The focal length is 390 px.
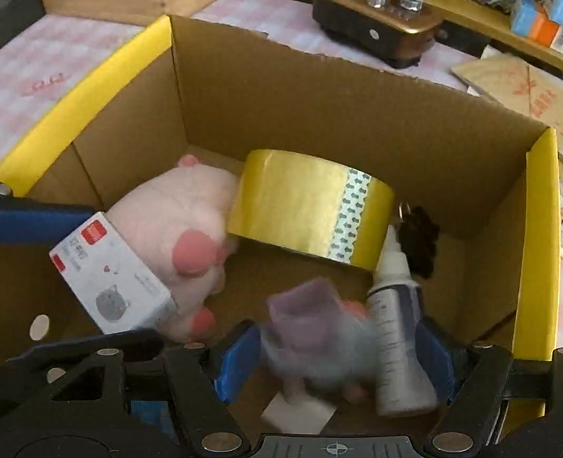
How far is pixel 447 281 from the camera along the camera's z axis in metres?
0.238

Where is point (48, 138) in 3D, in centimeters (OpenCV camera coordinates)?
(-11.7, -4.4, 16.7)

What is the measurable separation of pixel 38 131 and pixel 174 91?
0.114 meters

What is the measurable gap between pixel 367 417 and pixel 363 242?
9.7 centimetres

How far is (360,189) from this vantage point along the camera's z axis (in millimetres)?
175

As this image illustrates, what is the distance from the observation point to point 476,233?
0.771ft

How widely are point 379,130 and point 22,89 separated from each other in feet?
1.350

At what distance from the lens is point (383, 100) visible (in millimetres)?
195

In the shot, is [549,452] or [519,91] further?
[519,91]

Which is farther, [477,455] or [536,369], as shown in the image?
[536,369]

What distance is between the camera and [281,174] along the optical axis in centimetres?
17.6

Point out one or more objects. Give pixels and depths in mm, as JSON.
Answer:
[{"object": "staple box", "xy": [113, 277], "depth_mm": 140}, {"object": "brown cardboard box", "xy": [364, 105], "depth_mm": 203}, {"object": "yellow tape roll", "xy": [308, 211], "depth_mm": 172}, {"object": "pale pink plush pig", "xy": [174, 232], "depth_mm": 171}]

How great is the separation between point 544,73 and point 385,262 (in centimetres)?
38.1

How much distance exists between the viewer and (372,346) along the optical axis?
18.7 cm

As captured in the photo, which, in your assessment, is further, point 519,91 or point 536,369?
point 519,91

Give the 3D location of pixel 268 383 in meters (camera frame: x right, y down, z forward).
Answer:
(-0.009, 0.086, 0.209)

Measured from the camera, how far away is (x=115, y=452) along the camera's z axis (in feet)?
0.172

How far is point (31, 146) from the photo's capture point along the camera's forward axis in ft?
0.519
